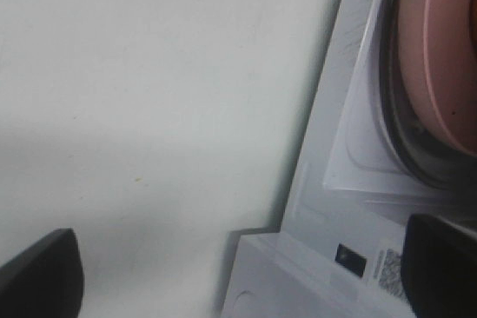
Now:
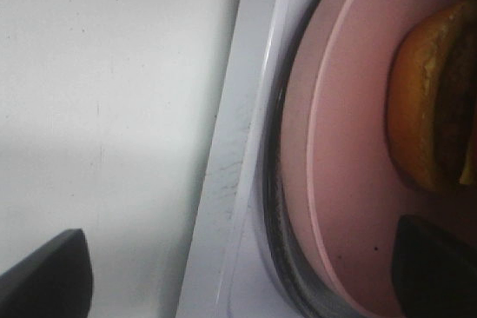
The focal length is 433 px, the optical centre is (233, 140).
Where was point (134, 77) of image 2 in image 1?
out of view
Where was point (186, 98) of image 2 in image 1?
out of view
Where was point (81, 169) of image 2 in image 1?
[248, 25]
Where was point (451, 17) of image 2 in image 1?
out of view
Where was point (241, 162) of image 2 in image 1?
[365, 18]
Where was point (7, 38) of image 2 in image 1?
out of view
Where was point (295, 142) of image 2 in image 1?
out of view
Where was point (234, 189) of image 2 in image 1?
[358, 39]
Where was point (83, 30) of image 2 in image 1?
out of view
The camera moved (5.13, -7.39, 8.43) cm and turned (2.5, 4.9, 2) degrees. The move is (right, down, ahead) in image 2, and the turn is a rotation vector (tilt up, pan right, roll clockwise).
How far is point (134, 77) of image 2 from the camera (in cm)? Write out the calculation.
Same point in image 1: out of view, so can't triangulate
Depth ~ 20.2 cm
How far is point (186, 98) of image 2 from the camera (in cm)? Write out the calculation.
Same point in image 1: out of view, so can't triangulate
Depth ~ 22.1 cm
